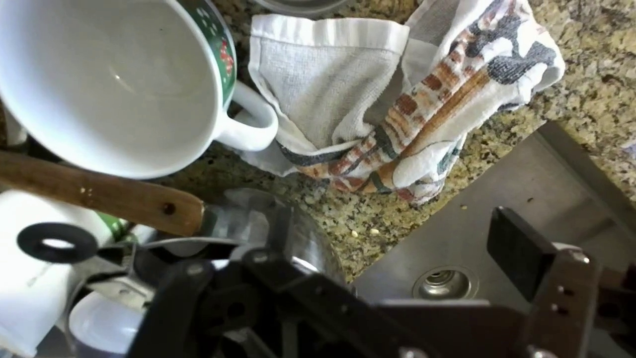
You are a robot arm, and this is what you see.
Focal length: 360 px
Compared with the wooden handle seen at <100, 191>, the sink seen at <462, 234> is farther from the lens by 364 millimeters.
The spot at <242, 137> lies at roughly 225 millimeters from the camera.
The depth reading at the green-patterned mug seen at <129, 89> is 263 millimeters.
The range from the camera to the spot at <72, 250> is 131 millimeters.
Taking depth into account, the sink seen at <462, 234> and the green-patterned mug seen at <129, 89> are 503 millimeters apart.
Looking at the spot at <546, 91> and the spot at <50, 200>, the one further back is the spot at <546, 91>.
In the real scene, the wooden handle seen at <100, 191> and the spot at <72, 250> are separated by 93 millimeters, point to point.
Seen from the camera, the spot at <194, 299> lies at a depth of 94 millimeters.
